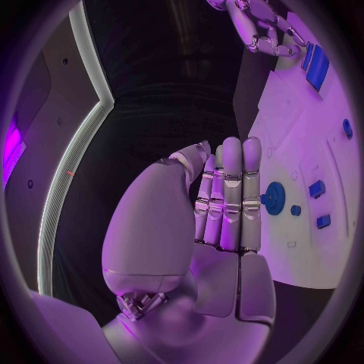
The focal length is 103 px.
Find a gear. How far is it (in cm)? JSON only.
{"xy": [274, 198], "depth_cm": 16.2}
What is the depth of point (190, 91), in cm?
98.1
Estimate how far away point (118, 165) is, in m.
0.858
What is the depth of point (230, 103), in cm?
94.3
